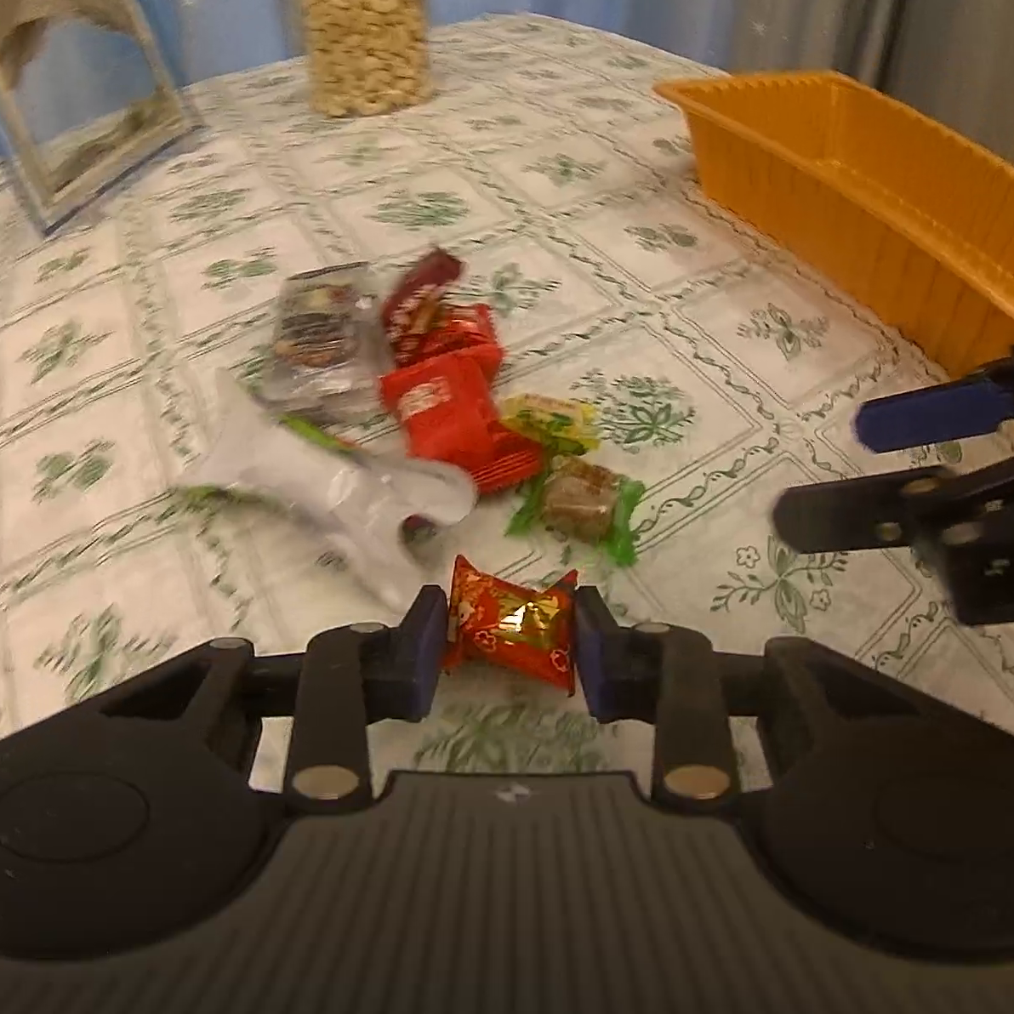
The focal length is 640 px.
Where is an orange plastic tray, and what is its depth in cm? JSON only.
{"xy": [937, 255], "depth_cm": 21.3}
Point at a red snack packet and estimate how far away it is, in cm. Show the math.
Pixel: (412, 309)
Edges: (391, 348), (441, 250)
Span in pixels = √((441 - 391)² + (348 - 250)²) = 110 px
Physical span ≈ 4.2 cm
Distance = focal length · physical span / span in pixels = 640 · 4.2 / 110 = 24.4 cm
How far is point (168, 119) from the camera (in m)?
0.383
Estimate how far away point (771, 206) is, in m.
0.305
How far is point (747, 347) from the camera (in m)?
0.261
